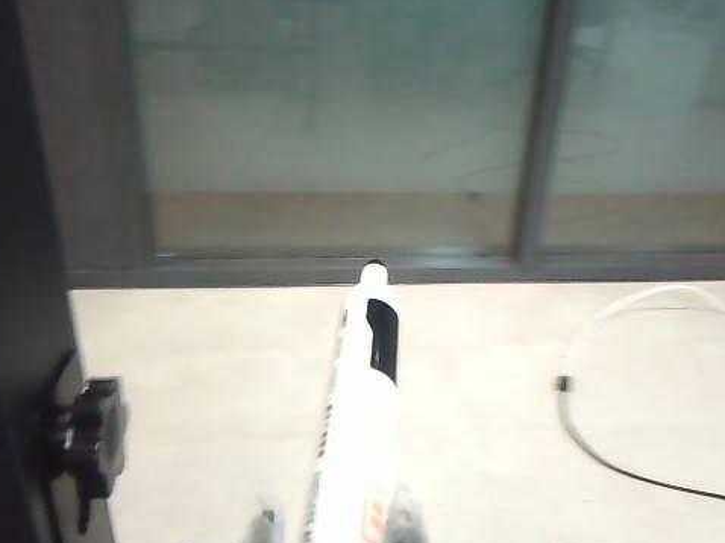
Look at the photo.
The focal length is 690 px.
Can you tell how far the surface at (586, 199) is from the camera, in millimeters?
1836 millimeters

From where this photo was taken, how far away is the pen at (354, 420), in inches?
5.1 inches

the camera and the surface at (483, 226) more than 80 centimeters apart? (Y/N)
Y

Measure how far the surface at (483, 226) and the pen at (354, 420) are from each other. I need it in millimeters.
1775 millimeters

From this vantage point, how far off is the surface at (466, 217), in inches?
72.7 inches

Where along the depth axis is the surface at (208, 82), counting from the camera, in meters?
1.597 meters

